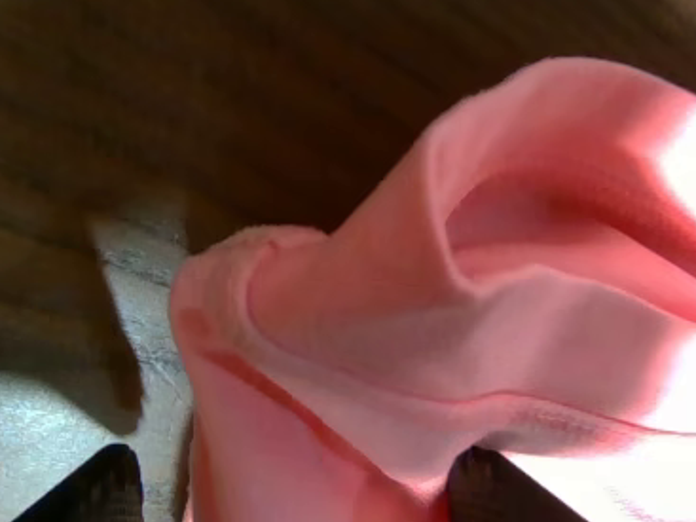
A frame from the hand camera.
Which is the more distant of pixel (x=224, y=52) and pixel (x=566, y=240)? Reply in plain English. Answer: Pixel (x=566, y=240), by depth.
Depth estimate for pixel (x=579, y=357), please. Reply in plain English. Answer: That's 10.6 cm.
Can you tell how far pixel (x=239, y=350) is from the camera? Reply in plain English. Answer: Estimated at 8.8 cm.
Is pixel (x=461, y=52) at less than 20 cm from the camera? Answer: Yes
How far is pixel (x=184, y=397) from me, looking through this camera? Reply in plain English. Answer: Close to 10.2 cm.
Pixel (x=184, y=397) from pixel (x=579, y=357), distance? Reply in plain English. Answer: Around 6.7 cm.
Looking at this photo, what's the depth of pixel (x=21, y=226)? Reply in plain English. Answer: I'd say 7.9 cm.
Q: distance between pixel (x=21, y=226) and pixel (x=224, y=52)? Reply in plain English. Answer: They're about 3.6 cm apart.
